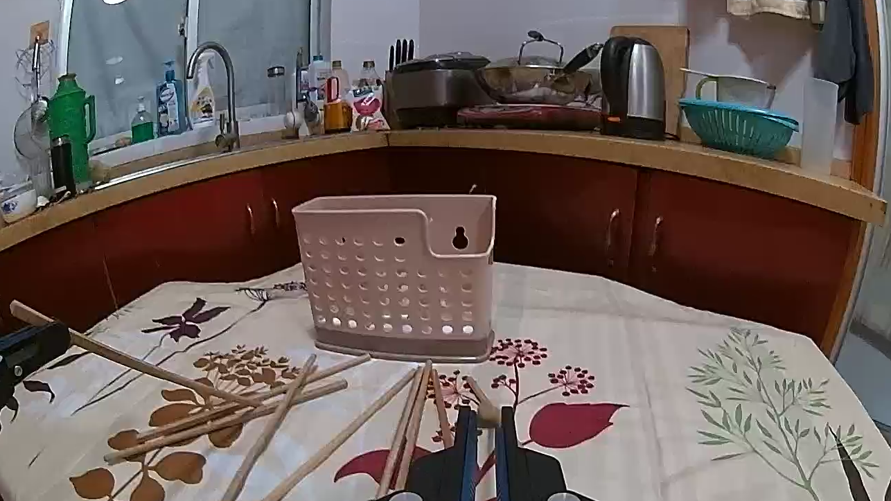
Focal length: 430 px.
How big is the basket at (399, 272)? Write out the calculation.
Actual size ~ 15.7 cm
Edge pixels: (393, 195), (393, 357)
Size in pixels = 357 - 195 = 162 px
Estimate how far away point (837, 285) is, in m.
0.483
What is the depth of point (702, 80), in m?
0.803
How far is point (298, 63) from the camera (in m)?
1.209
